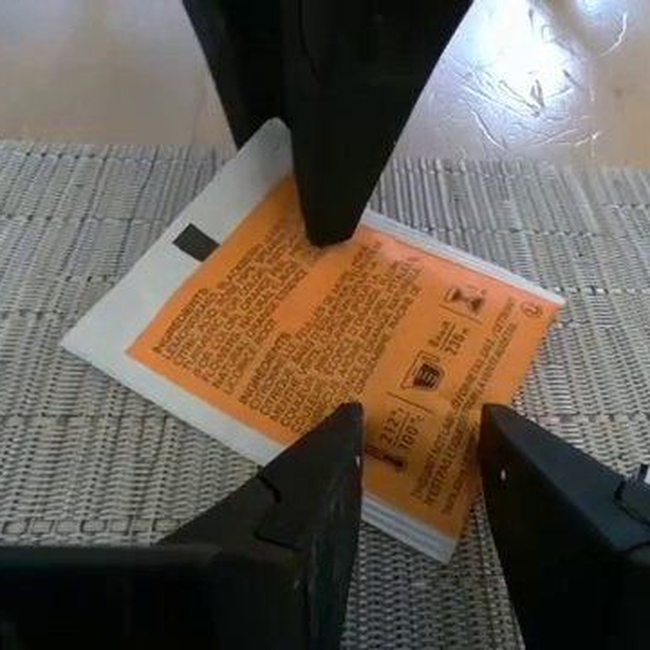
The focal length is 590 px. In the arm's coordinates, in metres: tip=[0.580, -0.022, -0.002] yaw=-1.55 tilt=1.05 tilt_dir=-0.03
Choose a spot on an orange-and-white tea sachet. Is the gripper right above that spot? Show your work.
Orange-and-white tea sachet: at (329, 352)
Spot straight below the gripper: (415, 464)
Error right in the picture ~ -0.019 m
Error up in the picture ~ 0.024 m
Picture right, in the arm's axes = (cos(yaw), sin(yaw)) = (cos(-1.55), sin(-1.55)) = (0.021, -1.000)
Picture up, in the arm's axes = (-sin(yaw), cos(yaw)) = (1.000, 0.021)
Move = error right * picture right + error up * picture up = -0.019 * (0.021, -1.000) + 0.024 * (1.000, 0.021) = (0.024, 0.020) m
Target = tip + move = (0.580, -0.022) + (0.024, 0.020) = (0.604, -0.002) m
Length of the move = sqrt(0.024**2 + 0.020**2) = 0.031 m
Lined up (within 0.02 m)? 0.031 >= 0.02, so no
